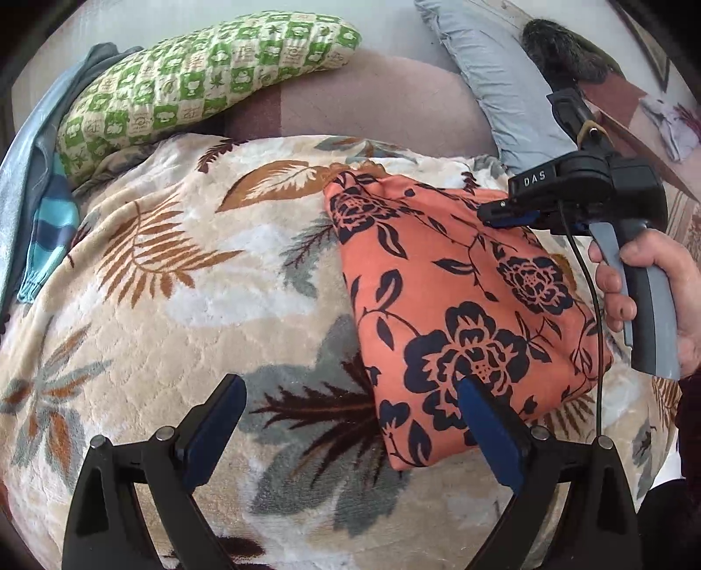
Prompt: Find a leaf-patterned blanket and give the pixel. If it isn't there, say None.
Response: <175, 307>

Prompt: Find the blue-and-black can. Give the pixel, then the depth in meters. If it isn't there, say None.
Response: None

